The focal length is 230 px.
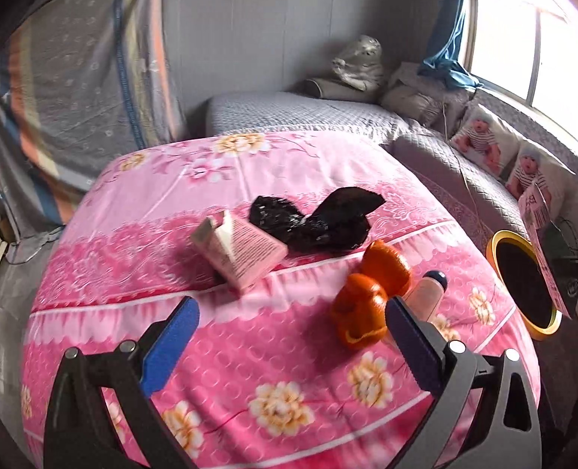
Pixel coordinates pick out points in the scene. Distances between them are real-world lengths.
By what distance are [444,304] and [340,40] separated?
2.162m

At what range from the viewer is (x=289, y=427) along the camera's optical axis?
0.446ft

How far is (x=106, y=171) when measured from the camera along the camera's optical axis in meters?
0.412

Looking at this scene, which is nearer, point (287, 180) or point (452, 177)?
point (287, 180)

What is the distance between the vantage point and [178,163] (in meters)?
0.414

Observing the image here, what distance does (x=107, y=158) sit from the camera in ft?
3.341

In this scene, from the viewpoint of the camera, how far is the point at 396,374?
0.167 m

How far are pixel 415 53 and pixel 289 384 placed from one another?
271.7cm

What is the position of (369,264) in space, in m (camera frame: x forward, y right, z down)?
(0.242, 0.089, 0.033)

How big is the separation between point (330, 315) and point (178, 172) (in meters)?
0.362

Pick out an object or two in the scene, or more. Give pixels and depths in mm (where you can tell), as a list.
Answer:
- pink bedspread (218, 363): 174 mm
- striped sheet (68, 81)
- pink box (241, 247): 238 mm
- crumpled black bag (316, 221): 274 mm
- grey quilted bed (312, 108): 1248 mm
- small pink tube (428, 288): 206 mm

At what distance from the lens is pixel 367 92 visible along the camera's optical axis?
1.561m

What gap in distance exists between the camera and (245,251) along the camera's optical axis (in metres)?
0.235

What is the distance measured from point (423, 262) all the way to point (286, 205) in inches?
7.61

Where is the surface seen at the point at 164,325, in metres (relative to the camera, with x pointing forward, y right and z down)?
(0.082, -0.053, 0.039)

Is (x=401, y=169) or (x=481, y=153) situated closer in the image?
(x=401, y=169)

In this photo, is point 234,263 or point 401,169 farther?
point 401,169

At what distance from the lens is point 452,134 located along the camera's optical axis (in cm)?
117.1
